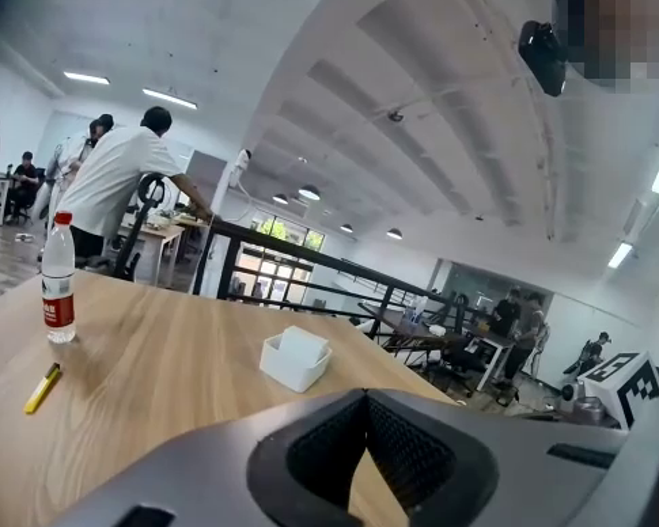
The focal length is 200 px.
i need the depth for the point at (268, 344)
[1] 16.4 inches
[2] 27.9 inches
[1] 16.4 inches

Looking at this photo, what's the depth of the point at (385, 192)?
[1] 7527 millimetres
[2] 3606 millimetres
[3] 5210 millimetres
[3] 5210 millimetres

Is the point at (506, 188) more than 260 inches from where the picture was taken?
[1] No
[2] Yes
[1] No

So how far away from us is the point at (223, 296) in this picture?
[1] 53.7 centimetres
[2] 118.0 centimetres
[2] 118.0 centimetres

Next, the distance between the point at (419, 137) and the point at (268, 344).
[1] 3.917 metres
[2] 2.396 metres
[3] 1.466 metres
[1] 3.917 metres

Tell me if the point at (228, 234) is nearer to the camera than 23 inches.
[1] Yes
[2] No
[2] No

